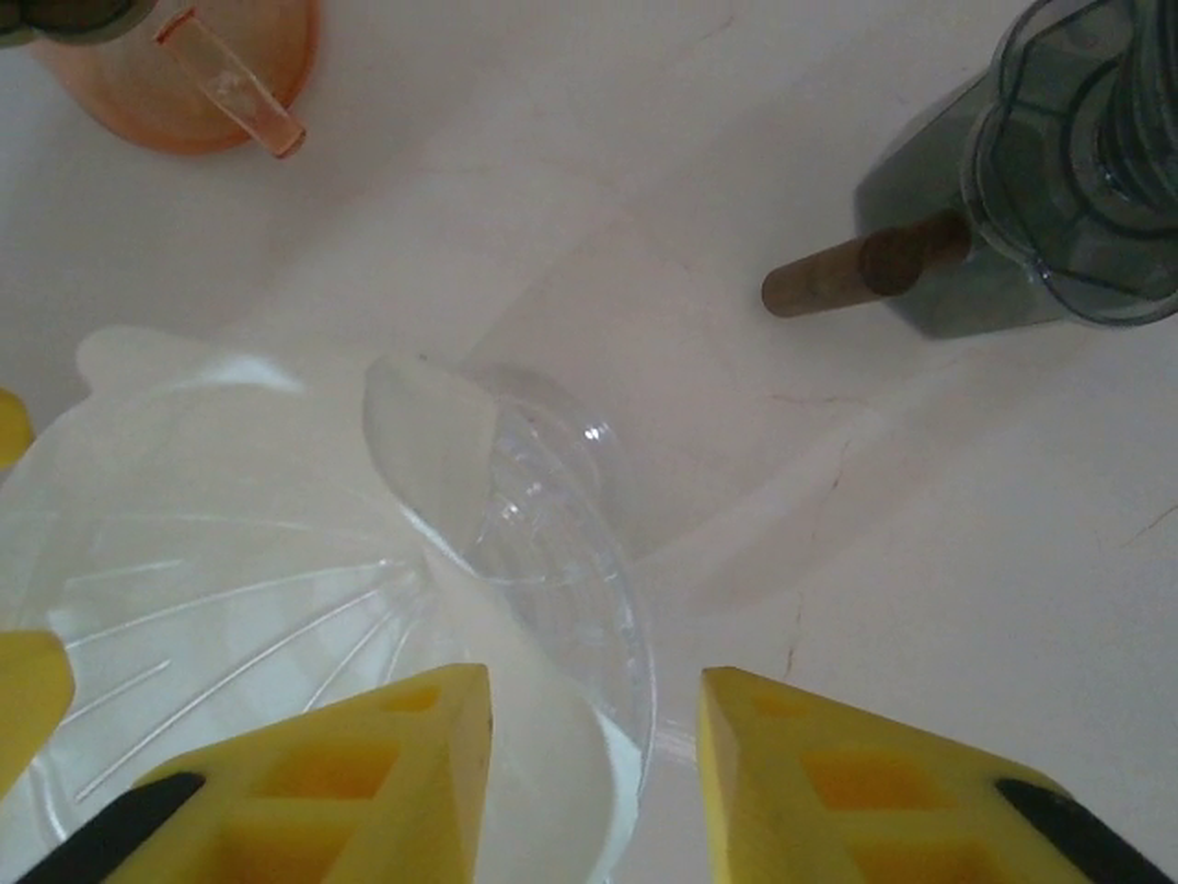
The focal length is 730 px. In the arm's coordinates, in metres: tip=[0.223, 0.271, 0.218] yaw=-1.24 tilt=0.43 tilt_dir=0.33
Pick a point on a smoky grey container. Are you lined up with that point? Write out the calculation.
Smoky grey container: at (1086, 166)
Where the gripper would land: (592, 509)
Error right in the picture ≈ 0.129 m
Error up in the picture ≈ 0.104 m
Picture right, in the arm's axes = (cos(yaw), sin(yaw)) = (cos(-1.24), sin(-1.24)) = (0.325, -0.946)
Picture up, in the arm's axes = (-sin(yaw), cos(yaw)) = (0.946, 0.325)
Move = error right × picture right + error up × picture up = 0.129 × (0.325, -0.946) + 0.104 × (0.946, 0.325) = (0.140, -0.088) m
Goal = tip + move = (0.223, 0.271) + (0.140, -0.088) = (0.363, 0.183) m
Distance to move = √(0.140² + (-0.088)²) = 0.165 m
Lined up (within 0.02 m)? 0.165 ≥ 0.02, so no
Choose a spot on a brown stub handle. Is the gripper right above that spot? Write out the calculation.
Brown stub handle: at (862, 267)
Where the gripper would land: (592, 509)
Error right in the picture ≈ 0.073 m
Error up in the picture ≈ 0.078 m
Picture right, in the arm's axes = (cos(yaw), sin(yaw)) = (cos(-1.24), sin(-1.24)) = (0.325, -0.946)
Picture up, in the arm's axes = (-sin(yaw), cos(yaw)) = (0.946, 0.325)
Move = error right × picture right + error up × picture up = 0.073 × (0.325, -0.946) + 0.078 × (0.946, 0.325) = (0.098, -0.044) m
Goal = tip + move = (0.223, 0.271) + (0.098, -0.044) = (0.321, 0.227) m
Distance to move = √(0.098² + (-0.044)²) = 0.107 m
Lined up (within 0.02 m)? 0.107 ≥ 0.02, so no
